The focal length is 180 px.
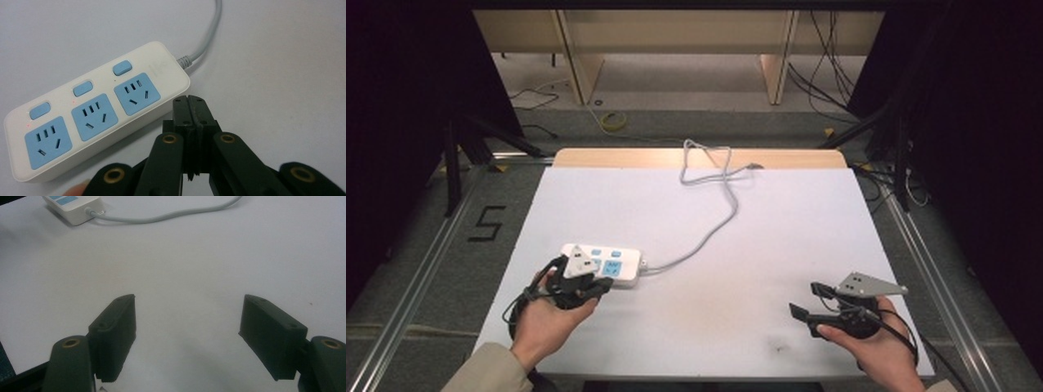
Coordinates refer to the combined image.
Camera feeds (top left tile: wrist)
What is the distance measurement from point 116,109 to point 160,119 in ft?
0.156

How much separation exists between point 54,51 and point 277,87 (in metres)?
0.279

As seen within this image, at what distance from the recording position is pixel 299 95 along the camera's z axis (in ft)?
0.628

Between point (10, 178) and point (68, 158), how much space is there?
0.074m

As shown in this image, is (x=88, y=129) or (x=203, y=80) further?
(x=203, y=80)

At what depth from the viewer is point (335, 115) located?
18.1 cm

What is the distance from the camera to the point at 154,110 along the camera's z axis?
163 millimetres

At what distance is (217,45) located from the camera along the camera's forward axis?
22.5 cm

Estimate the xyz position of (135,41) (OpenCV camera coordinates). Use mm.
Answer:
(-50, -75, 232)

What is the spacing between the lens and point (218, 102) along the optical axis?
0.191 metres

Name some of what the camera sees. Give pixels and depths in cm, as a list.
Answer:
- power strip [93,110]: 16.0 cm

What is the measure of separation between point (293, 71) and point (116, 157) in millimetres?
217

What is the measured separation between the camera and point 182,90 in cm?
16.7

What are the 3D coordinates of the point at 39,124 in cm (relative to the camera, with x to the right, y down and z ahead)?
(-11.9, 2.3, 15.6)

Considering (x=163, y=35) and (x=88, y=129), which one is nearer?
(x=88, y=129)

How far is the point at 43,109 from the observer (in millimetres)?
162

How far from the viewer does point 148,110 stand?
158 millimetres

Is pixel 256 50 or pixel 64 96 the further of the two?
pixel 256 50
